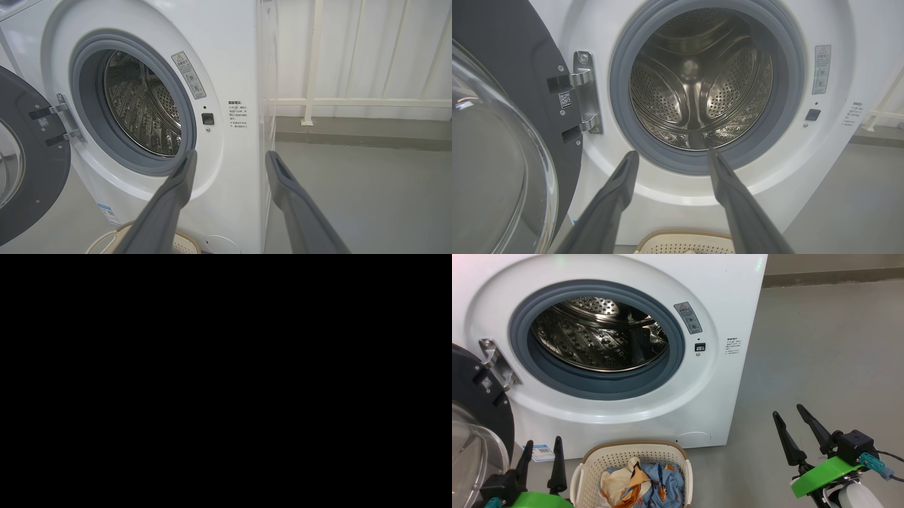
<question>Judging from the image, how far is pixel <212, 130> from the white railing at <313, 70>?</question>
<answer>33.1 inches</answer>
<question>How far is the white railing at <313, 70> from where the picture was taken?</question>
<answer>36.4 inches</answer>
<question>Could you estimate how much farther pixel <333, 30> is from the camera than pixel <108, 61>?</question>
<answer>17.0 inches</answer>
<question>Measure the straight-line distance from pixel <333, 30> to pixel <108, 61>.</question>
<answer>39.0 inches</answer>
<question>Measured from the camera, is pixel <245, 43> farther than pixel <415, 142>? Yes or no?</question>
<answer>no</answer>
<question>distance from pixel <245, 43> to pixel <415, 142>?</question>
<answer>45.0 inches</answer>
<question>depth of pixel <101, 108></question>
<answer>18.3 inches</answer>
